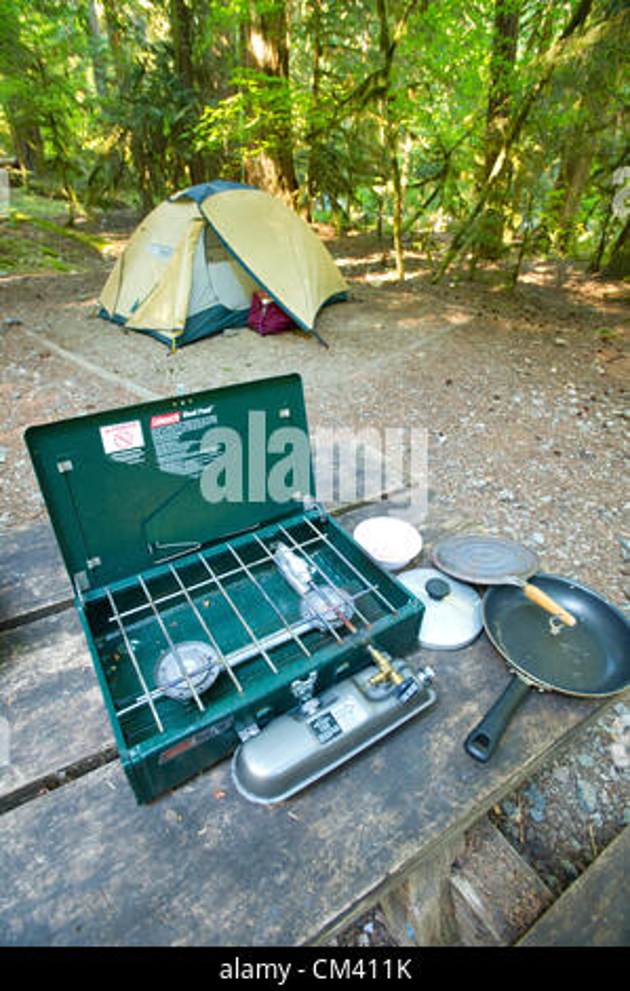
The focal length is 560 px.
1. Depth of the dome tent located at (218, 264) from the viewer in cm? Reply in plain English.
The camera sees the dome tent located at (218, 264) at a depth of 415.1 centimeters.
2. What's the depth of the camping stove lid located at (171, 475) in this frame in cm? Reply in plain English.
The camping stove lid located at (171, 475) sits 96.2 centimeters from the camera.
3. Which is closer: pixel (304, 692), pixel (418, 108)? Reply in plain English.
For pixel (304, 692) versus pixel (418, 108), closer to the camera is pixel (304, 692).
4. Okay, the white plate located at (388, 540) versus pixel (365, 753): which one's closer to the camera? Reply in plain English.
Depth-wise, of the white plate located at (388, 540) and pixel (365, 753), the nearer is pixel (365, 753).
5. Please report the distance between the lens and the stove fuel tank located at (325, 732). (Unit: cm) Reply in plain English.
The photo places the stove fuel tank located at (325, 732) at a depth of 76.4 centimeters.
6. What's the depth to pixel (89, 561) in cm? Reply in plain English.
The estimated depth of pixel (89, 561) from the camera is 93.2 centimeters.
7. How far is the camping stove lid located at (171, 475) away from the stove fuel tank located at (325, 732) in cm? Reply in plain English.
Measured in 3D, the distance from the camping stove lid located at (171, 475) to the stove fuel tank located at (325, 732) is 48.3 centimeters.
